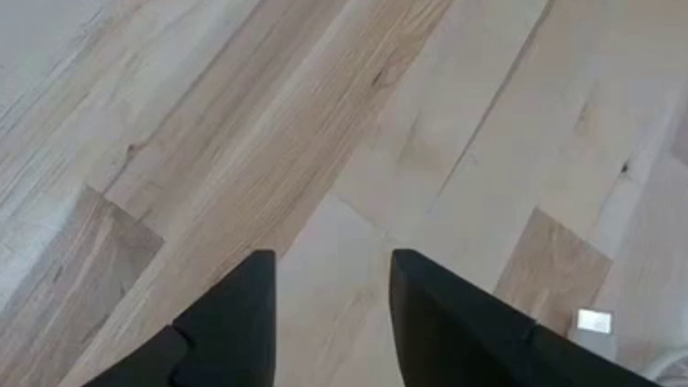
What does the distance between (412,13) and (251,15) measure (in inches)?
3.34

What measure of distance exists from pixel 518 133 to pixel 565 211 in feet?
0.146

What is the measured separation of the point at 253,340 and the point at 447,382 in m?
0.027

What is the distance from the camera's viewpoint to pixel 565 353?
7.0cm

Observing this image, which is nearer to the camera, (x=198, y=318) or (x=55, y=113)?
(x=198, y=318)

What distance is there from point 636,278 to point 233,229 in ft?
0.649

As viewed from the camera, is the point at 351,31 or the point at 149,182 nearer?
the point at 149,182

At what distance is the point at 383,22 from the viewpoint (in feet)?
0.981

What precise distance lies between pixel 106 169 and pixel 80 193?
1.4cm

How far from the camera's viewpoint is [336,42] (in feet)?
0.944

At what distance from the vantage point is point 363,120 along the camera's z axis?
0.920 ft

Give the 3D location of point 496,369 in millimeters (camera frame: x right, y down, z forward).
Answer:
(17, 19, 67)

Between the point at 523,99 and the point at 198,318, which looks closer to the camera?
the point at 198,318

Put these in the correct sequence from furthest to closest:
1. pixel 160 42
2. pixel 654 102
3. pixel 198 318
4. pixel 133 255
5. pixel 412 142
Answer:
pixel 654 102 > pixel 412 142 > pixel 160 42 > pixel 133 255 > pixel 198 318

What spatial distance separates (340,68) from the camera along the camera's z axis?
0.284 metres

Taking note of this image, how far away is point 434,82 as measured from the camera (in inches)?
11.74

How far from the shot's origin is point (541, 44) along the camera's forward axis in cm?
32.5

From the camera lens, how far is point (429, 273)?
9.6 centimetres

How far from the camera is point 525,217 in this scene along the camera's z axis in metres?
0.292

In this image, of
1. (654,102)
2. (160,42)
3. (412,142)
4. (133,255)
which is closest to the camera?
(133,255)

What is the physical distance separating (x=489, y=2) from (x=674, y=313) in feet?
0.595

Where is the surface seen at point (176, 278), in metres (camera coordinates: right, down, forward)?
(-0.068, 0.035, 0.235)

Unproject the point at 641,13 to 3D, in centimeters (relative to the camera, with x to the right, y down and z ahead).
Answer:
(17.1, -10.4, 35.4)
